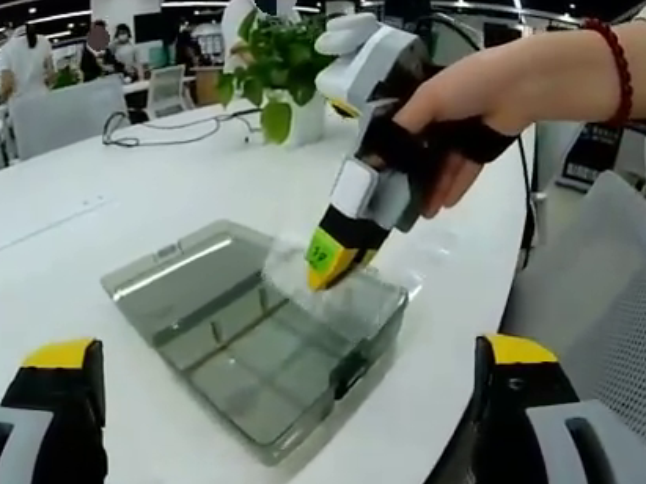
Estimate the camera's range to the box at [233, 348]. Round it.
About 26 cm
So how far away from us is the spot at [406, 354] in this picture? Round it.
About 26 cm
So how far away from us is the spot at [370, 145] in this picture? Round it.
About 19 cm
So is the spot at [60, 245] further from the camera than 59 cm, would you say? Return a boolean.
False
